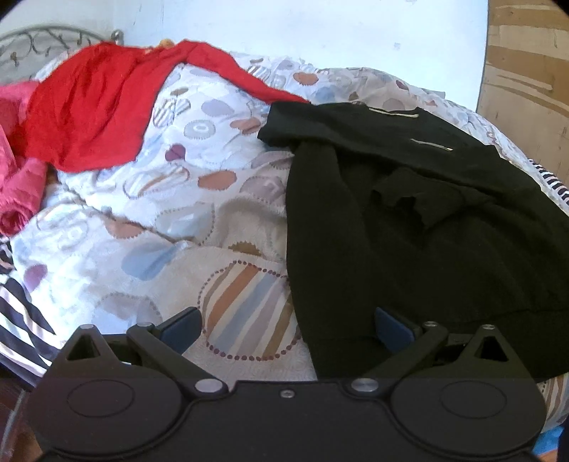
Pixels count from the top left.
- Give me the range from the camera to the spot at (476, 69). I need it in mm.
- 1067 millimetres.
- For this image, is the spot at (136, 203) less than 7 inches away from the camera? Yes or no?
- No.
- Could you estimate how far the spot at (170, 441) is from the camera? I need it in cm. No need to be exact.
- 4 centimetres.
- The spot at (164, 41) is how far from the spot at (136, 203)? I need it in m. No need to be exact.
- 0.68 metres.
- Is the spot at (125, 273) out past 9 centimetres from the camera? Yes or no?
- Yes.
